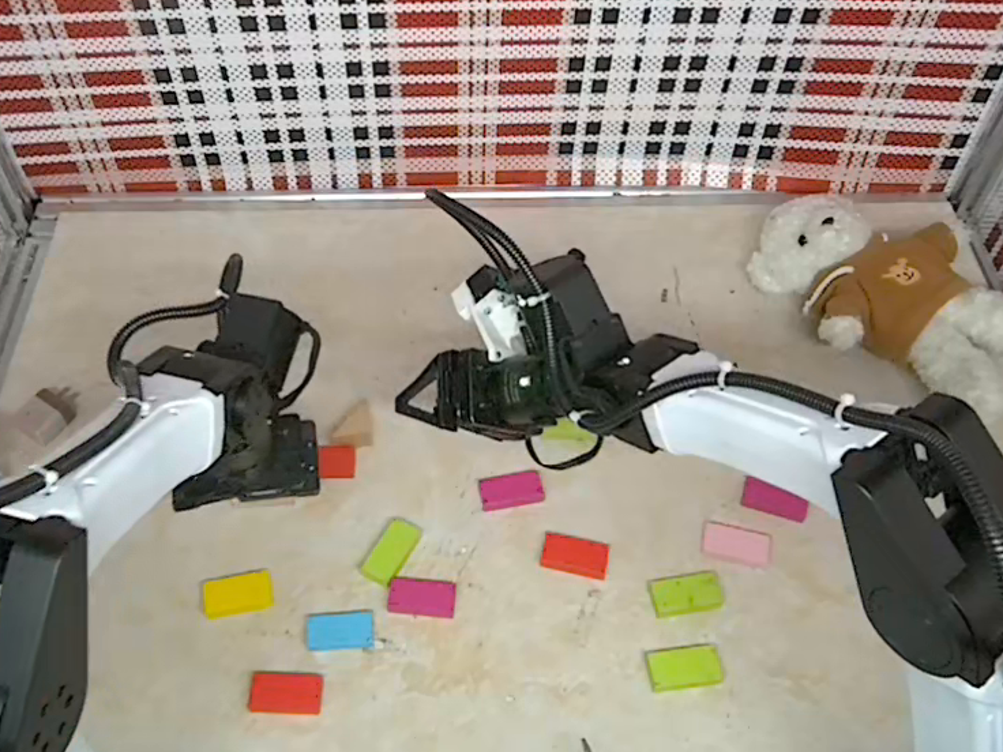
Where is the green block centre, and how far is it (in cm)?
(395, 544), 94.1 cm
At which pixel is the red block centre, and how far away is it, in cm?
(558, 552), 93.9 cm
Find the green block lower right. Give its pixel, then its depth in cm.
(690, 593), 90.3 cm
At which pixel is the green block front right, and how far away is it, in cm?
(671, 669), 87.0 cm
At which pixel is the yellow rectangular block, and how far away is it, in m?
(241, 593), 0.911 m
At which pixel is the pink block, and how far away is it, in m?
(737, 545), 0.946 m
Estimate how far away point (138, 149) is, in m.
1.241
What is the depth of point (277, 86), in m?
1.164
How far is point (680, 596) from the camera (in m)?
0.903
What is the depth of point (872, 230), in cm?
108.1
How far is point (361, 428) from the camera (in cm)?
101.7
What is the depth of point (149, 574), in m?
0.923
